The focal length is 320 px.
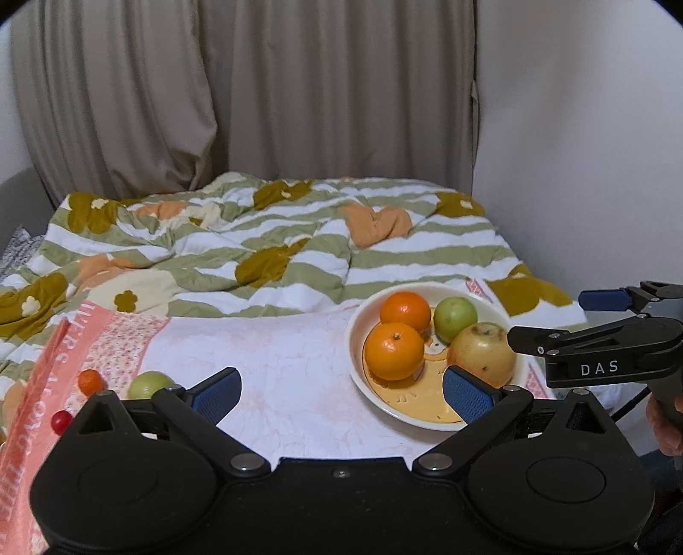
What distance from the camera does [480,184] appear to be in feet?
3.981

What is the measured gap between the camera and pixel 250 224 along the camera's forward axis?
0.968 metres

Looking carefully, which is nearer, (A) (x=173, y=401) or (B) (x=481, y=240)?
(A) (x=173, y=401)

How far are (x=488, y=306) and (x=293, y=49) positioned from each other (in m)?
1.236

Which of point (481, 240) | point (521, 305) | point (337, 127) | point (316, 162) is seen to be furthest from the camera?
point (316, 162)

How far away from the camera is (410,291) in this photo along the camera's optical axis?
365 mm

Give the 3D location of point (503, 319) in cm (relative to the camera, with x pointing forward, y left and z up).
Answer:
(34.4, -19.2, -2.5)

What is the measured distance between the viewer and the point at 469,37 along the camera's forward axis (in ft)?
2.956

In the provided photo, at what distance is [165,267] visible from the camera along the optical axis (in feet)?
2.530

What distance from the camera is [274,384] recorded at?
32.2 cm

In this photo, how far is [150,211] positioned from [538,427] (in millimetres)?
1184

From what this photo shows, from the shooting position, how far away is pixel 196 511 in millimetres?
43

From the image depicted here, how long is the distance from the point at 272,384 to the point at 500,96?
1225 mm

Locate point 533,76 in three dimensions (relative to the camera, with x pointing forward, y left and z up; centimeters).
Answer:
(69.3, -61.4, 70.8)

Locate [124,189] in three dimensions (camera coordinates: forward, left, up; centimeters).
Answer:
(115.1, 99.5, 49.7)

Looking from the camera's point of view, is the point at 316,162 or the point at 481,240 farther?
the point at 316,162

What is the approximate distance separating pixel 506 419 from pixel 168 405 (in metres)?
0.099

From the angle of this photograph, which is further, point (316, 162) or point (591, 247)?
point (316, 162)

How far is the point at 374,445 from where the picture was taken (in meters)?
0.269

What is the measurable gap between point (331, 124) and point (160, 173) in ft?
2.537

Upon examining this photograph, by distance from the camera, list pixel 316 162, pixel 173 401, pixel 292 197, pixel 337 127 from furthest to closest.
pixel 316 162, pixel 337 127, pixel 292 197, pixel 173 401

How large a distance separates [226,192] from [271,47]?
0.649m

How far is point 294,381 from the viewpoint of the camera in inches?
12.86
